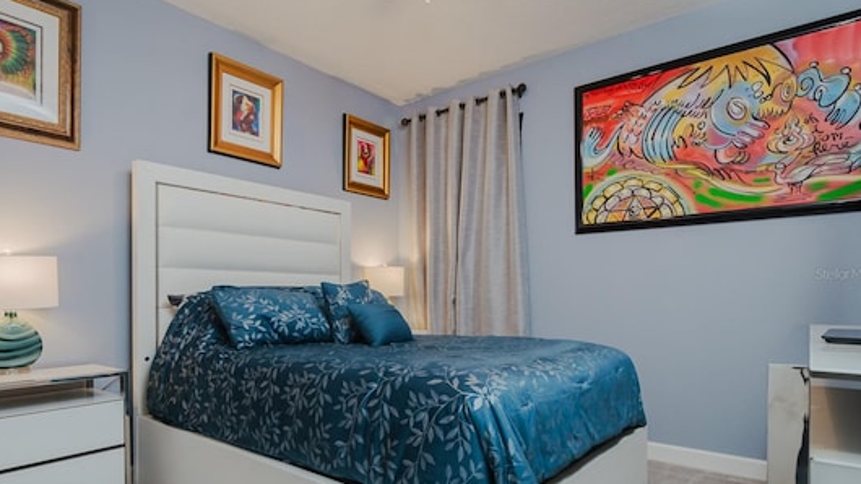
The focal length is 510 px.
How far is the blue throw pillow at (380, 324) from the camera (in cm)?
252.7
